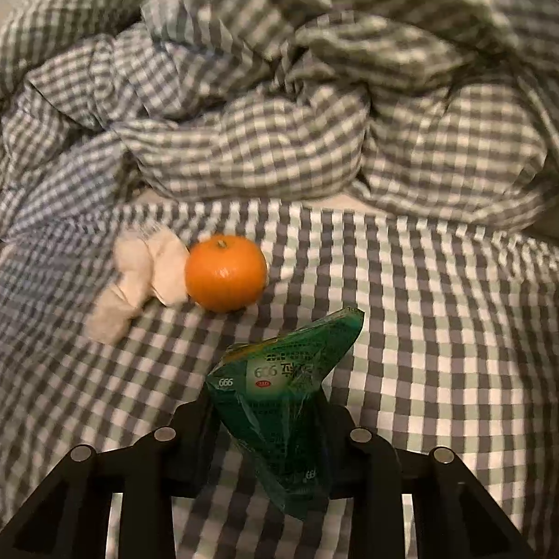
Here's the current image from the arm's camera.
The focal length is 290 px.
Input: Kindly provide the distance between the green sachet at (263, 388) and the orange at (225, 269). [millimeters] Number only.
Output: 98
Input: the orange vs the green sachet, which is further away
Output: orange
Input: Can you estimate how wide the orange actually is in millimeters? Number only.
Output: 54
